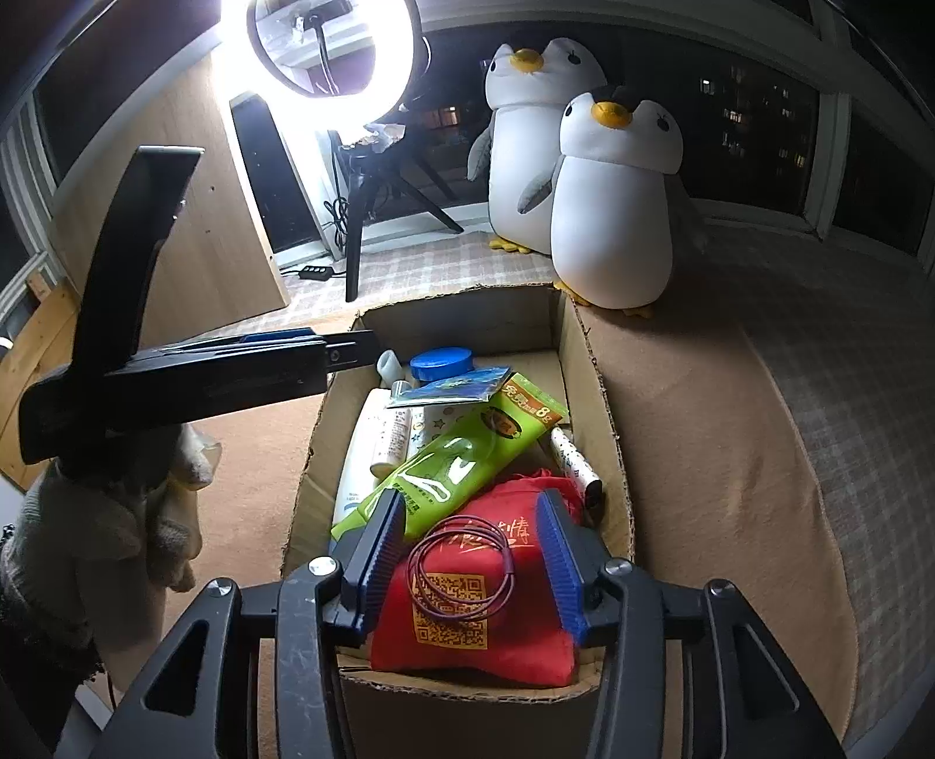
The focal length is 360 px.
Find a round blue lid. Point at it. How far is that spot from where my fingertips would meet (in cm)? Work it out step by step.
Where the fingertips would meet: at (472, 503), depth ≈ 12.9 cm
Round blue lid: at (443, 362), depth ≈ 26.5 cm
Forward = object depth - fingertip depth = 26.5 - 12.9 = 13.6 cm
Right of the fingertips ≈ -2.0 cm
Down from the fingertips ≈ -6.8 cm
Distance = √(forward² + right² + down²) = √(13.6² + (-2.0)² + (-6.8)²) = 15.3 cm
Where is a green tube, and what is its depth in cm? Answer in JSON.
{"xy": [459, 462], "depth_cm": 19.6}
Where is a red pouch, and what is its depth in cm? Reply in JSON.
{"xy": [524, 644], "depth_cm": 13.6}
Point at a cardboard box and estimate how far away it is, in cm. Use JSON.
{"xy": [530, 327], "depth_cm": 28.5}
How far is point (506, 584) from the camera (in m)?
0.143
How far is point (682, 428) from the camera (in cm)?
23.4
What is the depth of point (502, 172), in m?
0.342
